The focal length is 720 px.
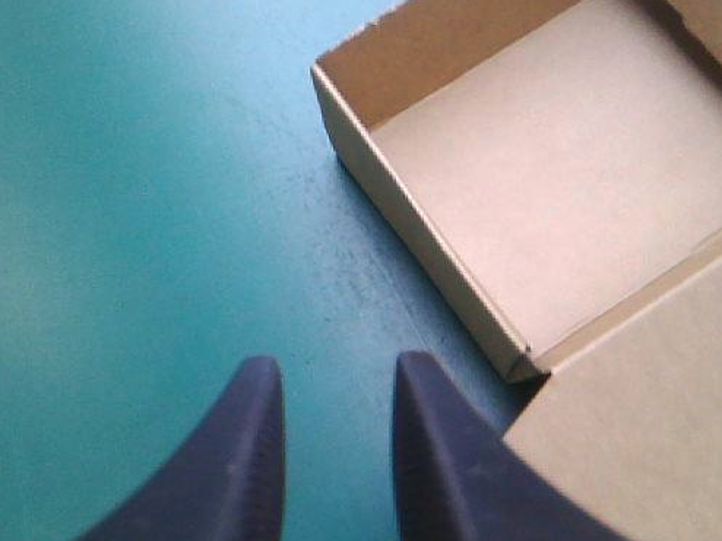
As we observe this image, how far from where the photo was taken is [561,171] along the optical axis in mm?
446

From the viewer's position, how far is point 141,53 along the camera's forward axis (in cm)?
50.5

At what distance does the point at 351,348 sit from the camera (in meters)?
0.431

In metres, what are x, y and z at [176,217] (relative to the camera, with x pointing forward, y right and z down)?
(0.466, -0.121, -0.035)

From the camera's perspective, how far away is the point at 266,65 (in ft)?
1.614

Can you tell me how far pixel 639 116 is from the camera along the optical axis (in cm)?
45.2

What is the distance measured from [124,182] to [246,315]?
0.420ft

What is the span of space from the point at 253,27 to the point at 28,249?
216 millimetres

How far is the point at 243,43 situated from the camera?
0.499 meters

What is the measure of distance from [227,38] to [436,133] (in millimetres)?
168

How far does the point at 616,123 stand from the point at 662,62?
54 mm

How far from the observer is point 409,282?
1.440 ft

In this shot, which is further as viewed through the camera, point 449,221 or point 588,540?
point 449,221

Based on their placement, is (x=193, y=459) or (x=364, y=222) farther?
(x=364, y=222)

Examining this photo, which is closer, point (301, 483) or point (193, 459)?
point (193, 459)

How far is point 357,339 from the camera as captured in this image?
17.01 inches

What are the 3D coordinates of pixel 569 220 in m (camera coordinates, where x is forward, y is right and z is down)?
(0.437, 0.124, -0.031)

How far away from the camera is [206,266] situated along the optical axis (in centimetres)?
45.4

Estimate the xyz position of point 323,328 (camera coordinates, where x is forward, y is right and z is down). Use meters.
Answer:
(0.436, -0.022, 0.035)

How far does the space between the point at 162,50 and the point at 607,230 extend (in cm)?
32.4

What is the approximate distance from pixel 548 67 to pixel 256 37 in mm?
201
